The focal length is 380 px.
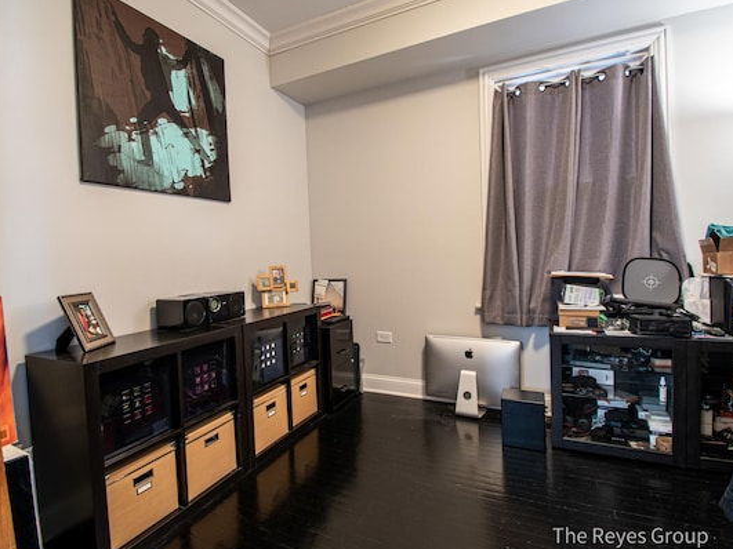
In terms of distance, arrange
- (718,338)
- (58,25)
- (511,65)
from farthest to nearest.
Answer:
(511,65), (718,338), (58,25)

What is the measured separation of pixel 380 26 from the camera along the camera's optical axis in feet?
8.68

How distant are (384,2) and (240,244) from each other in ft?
6.46

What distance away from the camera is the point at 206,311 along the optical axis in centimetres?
205

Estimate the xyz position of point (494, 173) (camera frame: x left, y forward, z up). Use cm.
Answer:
(-94, 285, 76)

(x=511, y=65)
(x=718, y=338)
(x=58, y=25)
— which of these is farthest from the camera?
(x=511, y=65)

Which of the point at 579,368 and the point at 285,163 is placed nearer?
the point at 579,368

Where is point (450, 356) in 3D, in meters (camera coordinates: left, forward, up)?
(-0.64, 2.98, -0.63)

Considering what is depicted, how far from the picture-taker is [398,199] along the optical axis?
321cm

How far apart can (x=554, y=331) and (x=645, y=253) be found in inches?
32.4

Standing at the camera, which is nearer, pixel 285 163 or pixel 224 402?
pixel 224 402

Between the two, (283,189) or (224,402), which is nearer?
(224,402)

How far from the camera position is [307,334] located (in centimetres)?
278

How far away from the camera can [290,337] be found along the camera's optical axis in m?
2.55

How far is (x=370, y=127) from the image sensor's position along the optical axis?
128 inches

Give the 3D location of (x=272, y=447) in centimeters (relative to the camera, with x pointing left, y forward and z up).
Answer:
(59, 231, -107)

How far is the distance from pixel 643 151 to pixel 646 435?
5.67 ft

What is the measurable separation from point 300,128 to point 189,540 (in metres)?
3.08

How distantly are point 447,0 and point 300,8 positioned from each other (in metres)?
1.02

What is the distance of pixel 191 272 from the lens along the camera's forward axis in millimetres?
2301

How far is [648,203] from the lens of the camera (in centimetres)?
250

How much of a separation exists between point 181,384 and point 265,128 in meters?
2.10

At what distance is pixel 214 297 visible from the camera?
211 centimetres
